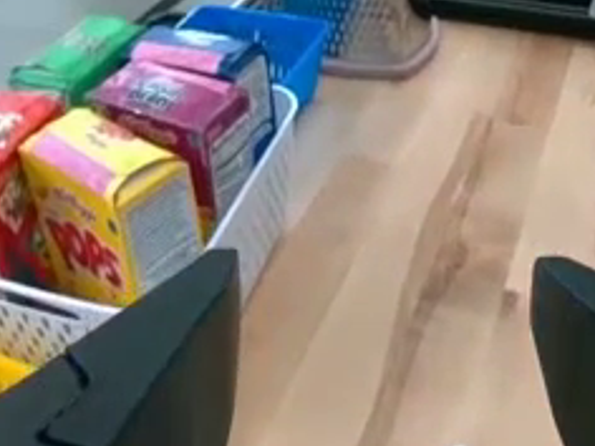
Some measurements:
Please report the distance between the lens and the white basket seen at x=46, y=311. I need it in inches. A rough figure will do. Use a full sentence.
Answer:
Relative to the camera, the white basket seen at x=46, y=311 sits at a depth of 14 in.
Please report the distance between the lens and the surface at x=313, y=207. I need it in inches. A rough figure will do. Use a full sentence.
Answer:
Relative to the camera, the surface at x=313, y=207 sits at a depth of 21 in.
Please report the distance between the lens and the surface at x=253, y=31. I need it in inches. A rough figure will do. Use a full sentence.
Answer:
Relative to the camera, the surface at x=253, y=31 sits at a depth of 25 in.
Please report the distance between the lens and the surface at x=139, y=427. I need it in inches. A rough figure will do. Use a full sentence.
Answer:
Relative to the camera, the surface at x=139, y=427 sits at a depth of 3 in.
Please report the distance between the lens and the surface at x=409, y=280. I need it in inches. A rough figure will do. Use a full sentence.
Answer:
Relative to the camera, the surface at x=409, y=280 sits at a depth of 19 in.
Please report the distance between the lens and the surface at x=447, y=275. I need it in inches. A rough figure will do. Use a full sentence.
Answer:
Relative to the camera, the surface at x=447, y=275 sits at a depth of 19 in.
